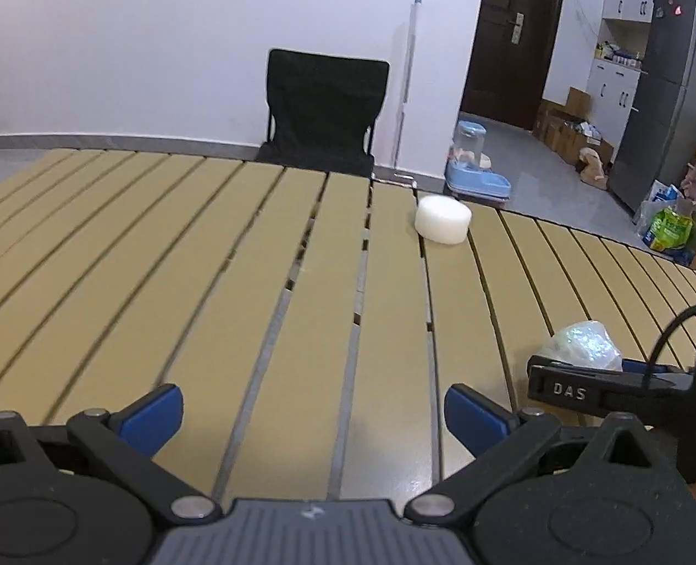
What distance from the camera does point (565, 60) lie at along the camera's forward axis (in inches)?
124.81

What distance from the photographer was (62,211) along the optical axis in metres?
0.388

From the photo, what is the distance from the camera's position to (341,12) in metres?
1.379

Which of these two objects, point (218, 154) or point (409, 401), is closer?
point (409, 401)

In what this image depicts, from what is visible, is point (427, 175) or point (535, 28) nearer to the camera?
point (427, 175)

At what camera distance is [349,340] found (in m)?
0.301

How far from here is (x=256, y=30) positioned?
1439 millimetres

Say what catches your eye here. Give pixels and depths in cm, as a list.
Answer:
- black chair (325, 112): 116.4 cm

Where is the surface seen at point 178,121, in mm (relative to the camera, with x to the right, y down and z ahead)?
(-779, -761, 1698)

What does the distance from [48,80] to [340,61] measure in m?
1.693

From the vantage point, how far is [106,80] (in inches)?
62.07

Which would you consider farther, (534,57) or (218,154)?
(534,57)

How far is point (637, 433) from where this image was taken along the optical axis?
0.251 ft

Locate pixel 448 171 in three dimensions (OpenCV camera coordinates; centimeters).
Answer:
(46.0, -50.4, 177.8)

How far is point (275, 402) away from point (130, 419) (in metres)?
0.156

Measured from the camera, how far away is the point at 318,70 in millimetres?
1097

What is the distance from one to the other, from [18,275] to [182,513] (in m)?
0.367

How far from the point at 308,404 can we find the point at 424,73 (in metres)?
1.587
